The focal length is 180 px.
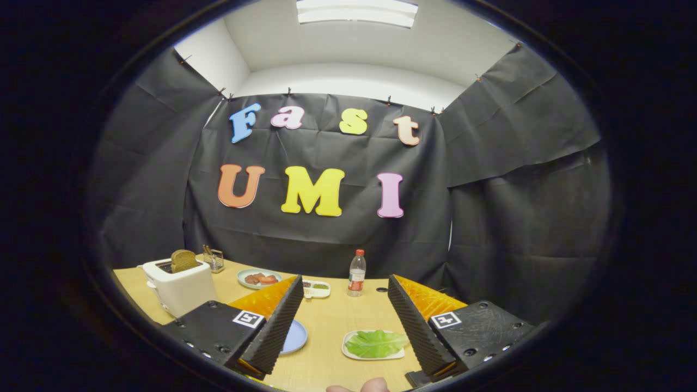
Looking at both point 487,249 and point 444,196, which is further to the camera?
point 444,196

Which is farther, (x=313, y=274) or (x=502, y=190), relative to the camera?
(x=313, y=274)

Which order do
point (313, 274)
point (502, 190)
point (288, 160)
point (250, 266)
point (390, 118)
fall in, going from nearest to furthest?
1. point (502, 190)
2. point (250, 266)
3. point (313, 274)
4. point (288, 160)
5. point (390, 118)

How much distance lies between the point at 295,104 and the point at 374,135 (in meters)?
0.65

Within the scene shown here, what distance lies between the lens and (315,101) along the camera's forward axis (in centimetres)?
107.5

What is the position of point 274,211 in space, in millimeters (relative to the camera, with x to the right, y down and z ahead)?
(-453, 82, 936)

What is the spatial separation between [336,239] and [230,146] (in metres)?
1.02

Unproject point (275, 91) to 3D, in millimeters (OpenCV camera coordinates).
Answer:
(-676, -1076, 1121)

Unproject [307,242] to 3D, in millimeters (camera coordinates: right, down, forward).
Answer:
(-254, 277, 927)

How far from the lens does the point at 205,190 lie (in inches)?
32.28

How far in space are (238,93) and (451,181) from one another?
207.3 centimetres

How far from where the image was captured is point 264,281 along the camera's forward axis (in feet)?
1.92

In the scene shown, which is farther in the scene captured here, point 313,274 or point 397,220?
point 397,220

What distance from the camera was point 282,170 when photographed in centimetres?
98.5

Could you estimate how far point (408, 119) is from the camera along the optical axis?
1.14 m

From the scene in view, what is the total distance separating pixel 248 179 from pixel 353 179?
0.66 m

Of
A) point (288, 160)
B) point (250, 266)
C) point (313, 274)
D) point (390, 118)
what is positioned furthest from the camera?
point (390, 118)

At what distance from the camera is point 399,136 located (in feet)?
3.63

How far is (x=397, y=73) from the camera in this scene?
1.31m

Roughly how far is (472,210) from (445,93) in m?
1.42

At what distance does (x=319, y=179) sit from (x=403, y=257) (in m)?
0.74

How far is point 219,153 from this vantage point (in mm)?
895

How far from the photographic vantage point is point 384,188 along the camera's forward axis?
40.98 inches
